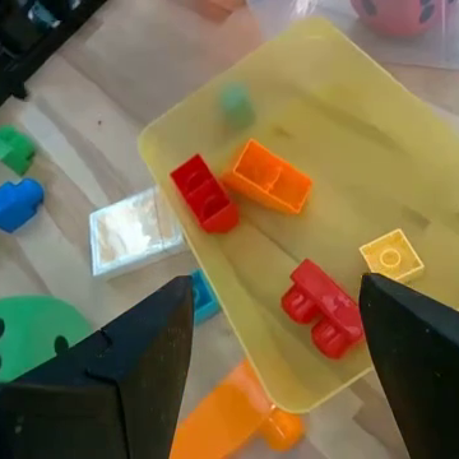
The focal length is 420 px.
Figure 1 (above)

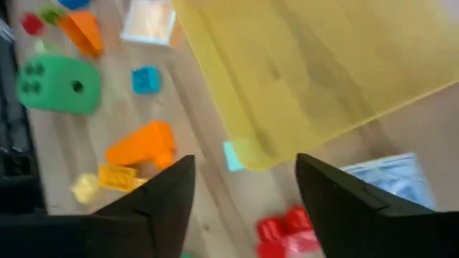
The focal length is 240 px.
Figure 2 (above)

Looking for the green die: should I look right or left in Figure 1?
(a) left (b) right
(a)
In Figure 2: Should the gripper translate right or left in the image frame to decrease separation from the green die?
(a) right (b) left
(b)
